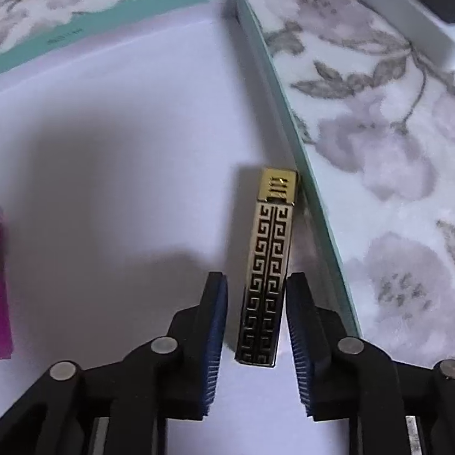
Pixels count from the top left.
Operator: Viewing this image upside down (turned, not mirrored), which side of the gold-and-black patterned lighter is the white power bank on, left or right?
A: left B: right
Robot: A
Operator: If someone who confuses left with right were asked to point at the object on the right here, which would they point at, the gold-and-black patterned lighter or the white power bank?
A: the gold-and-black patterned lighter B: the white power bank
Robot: A
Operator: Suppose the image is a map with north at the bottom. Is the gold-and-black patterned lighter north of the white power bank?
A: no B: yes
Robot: B
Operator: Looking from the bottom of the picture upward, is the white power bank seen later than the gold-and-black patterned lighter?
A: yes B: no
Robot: A
